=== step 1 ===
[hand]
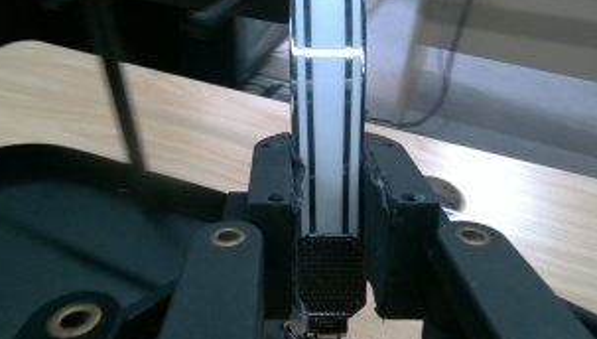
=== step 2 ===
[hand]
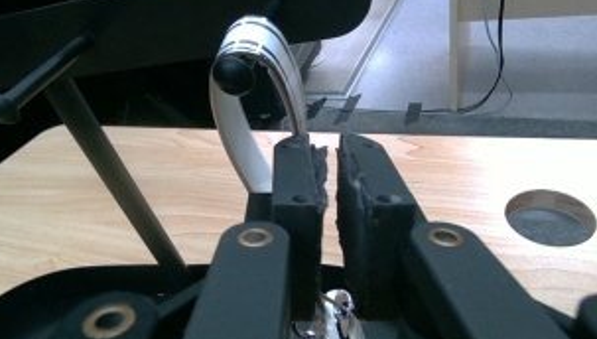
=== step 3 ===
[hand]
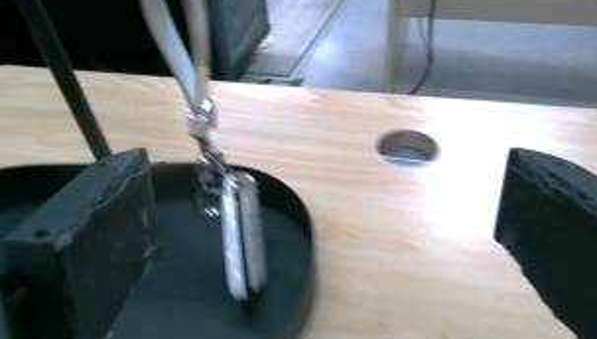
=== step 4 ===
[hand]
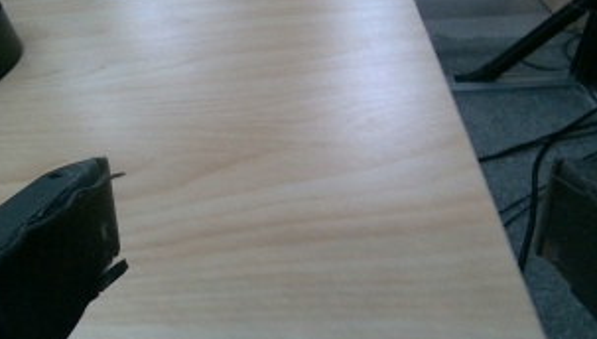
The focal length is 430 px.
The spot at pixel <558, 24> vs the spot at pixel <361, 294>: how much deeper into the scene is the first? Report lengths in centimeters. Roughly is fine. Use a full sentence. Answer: The spot at pixel <558, 24> is more remote from the camera than the spot at pixel <361, 294> by 107 cm.
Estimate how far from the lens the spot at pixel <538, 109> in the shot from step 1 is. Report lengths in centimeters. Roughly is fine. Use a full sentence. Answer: In camera coordinates, the spot at pixel <538, 109> in the shot from step 1 has a depth of 178 cm.
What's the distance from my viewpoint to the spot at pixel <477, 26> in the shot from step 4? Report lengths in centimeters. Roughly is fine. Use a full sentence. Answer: The depth at the spot at pixel <477, 26> in the shot from step 4 is 161 cm.
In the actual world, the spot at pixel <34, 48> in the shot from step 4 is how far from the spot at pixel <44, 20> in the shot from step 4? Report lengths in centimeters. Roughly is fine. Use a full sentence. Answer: The spot at pixel <44, 20> in the shot from step 4 lies at a distance from the spot at pixel <34, 48> in the shot from step 4 of about 6 cm.
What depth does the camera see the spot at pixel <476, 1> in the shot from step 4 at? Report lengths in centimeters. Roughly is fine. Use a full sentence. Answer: The spot at pixel <476, 1> in the shot from step 4 sits 178 cm from the camera.
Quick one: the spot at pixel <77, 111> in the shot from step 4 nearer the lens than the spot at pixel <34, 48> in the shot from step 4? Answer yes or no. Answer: yes
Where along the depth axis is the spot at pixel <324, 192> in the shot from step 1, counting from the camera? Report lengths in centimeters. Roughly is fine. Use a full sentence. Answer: The camera is separated from the spot at pixel <324, 192> in the shot from step 1 by 10 cm.
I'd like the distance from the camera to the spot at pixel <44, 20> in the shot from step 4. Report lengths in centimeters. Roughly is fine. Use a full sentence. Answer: The range from the camera to the spot at pixel <44, 20> in the shot from step 4 is 36 cm.
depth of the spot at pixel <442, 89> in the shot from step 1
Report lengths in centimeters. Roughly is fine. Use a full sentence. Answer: Looking through the camera, the spot at pixel <442, 89> in the shot from step 1 is about 184 cm away.
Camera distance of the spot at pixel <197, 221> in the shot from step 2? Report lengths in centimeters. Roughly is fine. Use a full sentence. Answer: From the look of it, the spot at pixel <197, 221> in the shot from step 2 is 34 cm from the camera.
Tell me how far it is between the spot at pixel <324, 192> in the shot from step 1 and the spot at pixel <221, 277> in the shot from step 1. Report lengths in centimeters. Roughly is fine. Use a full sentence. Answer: The vector from the spot at pixel <324, 192> in the shot from step 1 to the spot at pixel <221, 277> in the shot from step 1 has a length of 4 cm.
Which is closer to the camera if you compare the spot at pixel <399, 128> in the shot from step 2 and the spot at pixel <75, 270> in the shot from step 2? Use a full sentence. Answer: Looking at the spot at pixel <399, 128> in the shot from step 2 and the spot at pixel <75, 270> in the shot from step 2, what sits nearer the lens is the spot at pixel <75, 270> in the shot from step 2.
